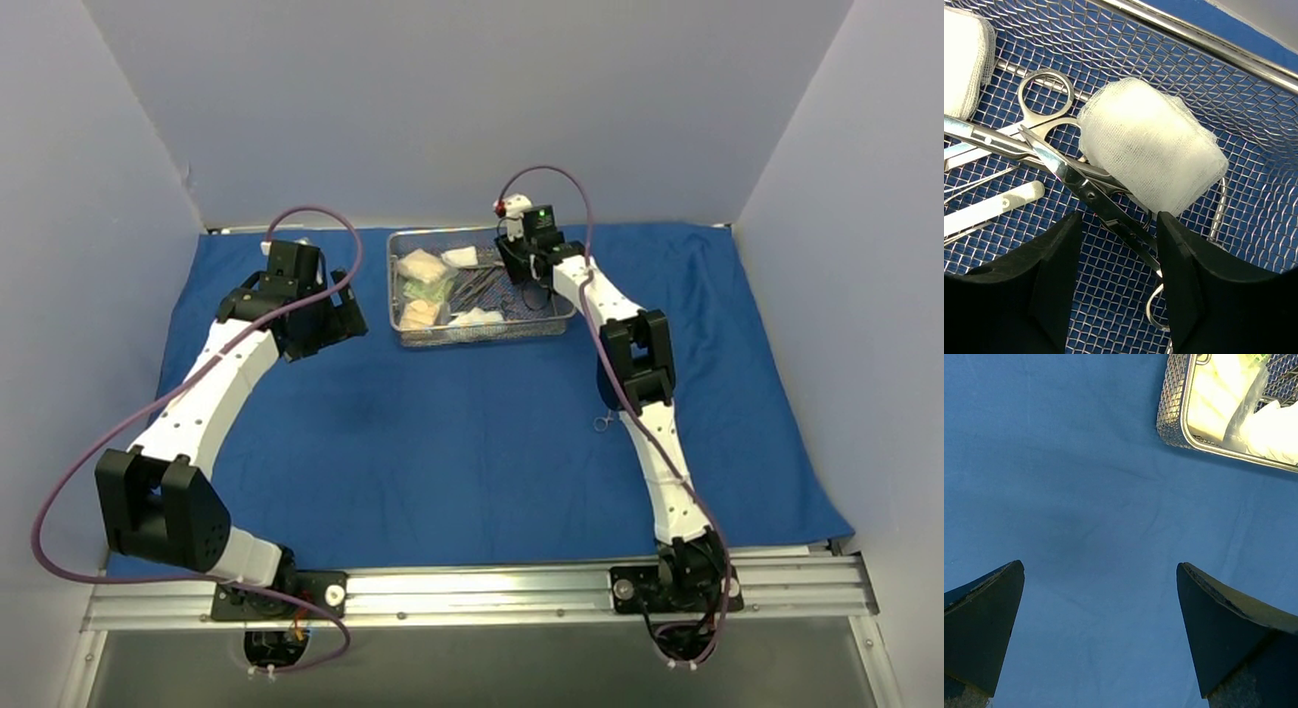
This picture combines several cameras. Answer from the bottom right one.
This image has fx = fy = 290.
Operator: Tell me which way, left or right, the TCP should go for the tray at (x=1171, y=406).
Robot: right
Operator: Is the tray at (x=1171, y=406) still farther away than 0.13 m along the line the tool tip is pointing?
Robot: yes
